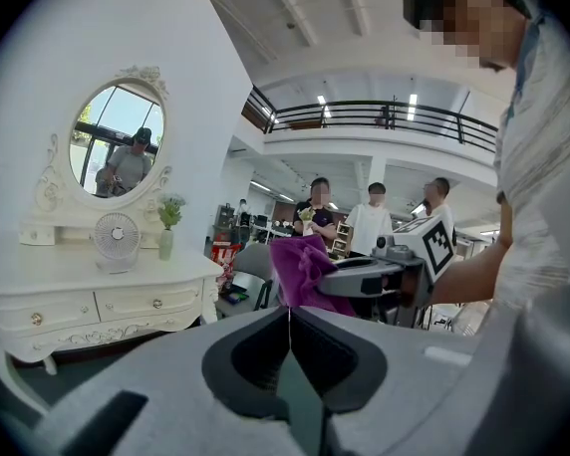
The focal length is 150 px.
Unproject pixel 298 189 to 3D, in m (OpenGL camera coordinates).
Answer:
(0.436, 1.261, -4.845)

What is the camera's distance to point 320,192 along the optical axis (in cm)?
129.4

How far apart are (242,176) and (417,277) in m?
4.913

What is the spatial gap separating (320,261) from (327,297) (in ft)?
0.134

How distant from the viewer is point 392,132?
1.855 meters

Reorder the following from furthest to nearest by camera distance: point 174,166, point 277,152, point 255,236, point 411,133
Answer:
point 255,236
point 277,152
point 411,133
point 174,166

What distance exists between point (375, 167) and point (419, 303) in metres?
2.514

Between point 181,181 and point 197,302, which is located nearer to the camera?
point 197,302

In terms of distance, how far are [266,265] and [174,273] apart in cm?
75.8

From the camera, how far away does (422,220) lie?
173mm

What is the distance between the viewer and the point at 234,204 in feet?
14.779

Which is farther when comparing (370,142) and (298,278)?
(370,142)

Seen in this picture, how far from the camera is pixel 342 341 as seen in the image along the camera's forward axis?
58 millimetres

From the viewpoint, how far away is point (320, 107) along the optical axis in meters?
2.841

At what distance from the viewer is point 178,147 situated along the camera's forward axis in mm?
696

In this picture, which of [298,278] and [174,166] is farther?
[174,166]

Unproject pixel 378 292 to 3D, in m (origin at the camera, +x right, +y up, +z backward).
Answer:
(0.100, -0.069, -0.138)

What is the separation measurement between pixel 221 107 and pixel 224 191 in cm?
358.0

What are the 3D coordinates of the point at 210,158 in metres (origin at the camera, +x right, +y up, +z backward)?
(-0.489, 0.459, -0.896)

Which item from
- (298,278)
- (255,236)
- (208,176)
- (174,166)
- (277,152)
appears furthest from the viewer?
(255,236)

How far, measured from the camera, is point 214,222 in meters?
4.082

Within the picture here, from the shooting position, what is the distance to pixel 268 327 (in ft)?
0.259

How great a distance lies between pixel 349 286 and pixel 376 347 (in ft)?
0.310
